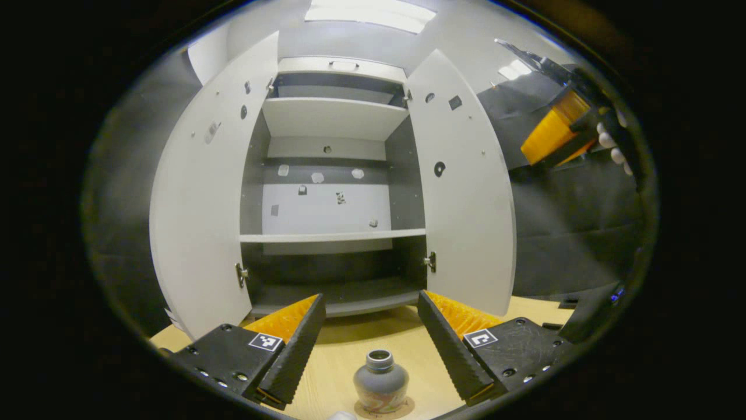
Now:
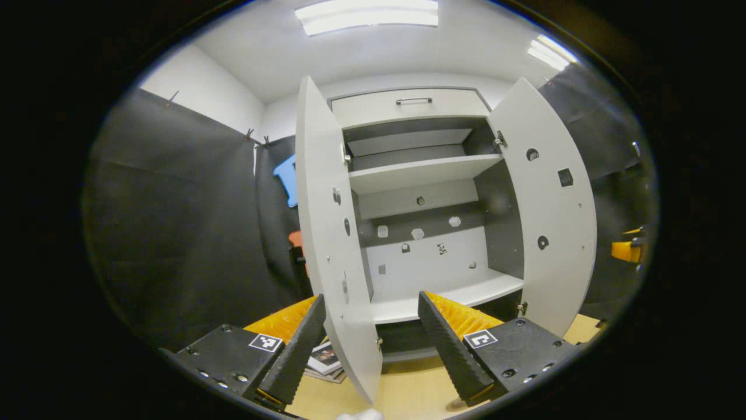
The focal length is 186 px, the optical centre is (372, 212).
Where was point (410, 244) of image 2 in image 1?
[308, 186]
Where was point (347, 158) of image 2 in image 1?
[270, 88]
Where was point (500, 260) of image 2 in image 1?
[402, 216]
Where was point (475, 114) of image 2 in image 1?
[393, 79]
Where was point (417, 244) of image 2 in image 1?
[315, 188]
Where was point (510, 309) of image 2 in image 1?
[416, 267]
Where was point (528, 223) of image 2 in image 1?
[426, 157]
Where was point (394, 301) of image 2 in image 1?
[277, 235]
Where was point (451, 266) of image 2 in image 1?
[349, 218]
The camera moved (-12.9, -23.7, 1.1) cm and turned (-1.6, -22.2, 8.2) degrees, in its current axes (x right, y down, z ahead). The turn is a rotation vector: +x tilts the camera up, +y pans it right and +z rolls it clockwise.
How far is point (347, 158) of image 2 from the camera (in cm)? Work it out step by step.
Same point in image 1: (270, 88)
Lens distortion: too large to triangulate
Depth by eye ≈ 44.0 cm
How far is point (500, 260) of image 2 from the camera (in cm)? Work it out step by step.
Same point in image 1: (402, 216)
Lens distortion: too large to triangulate
Depth by eye ≈ 53.6 cm
